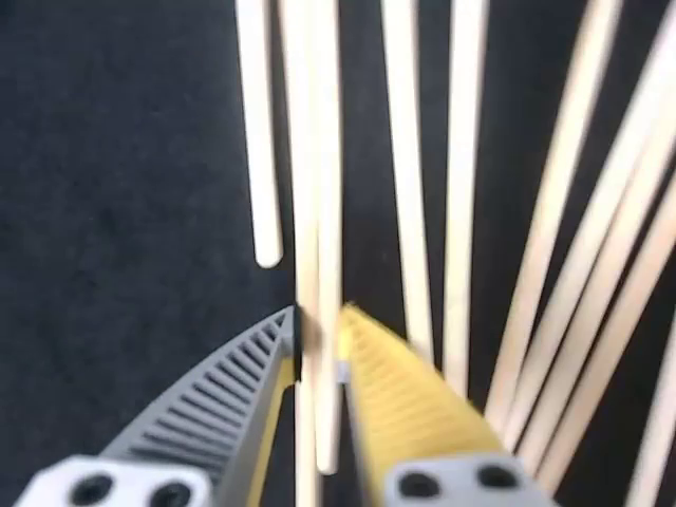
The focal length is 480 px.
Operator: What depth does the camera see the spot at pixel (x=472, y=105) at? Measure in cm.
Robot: The camera is 10.3 cm from the spot at pixel (x=472, y=105).
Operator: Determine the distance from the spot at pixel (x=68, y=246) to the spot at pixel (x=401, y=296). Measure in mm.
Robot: Straight line: 84 mm.
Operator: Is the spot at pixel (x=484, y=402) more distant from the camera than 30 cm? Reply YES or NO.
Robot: NO
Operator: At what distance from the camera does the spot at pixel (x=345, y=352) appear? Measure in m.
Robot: I'd estimate 0.114 m.
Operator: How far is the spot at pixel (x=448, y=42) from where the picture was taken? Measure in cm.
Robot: About 10.0 cm.
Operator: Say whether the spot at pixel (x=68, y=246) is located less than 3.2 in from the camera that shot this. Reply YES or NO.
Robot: NO
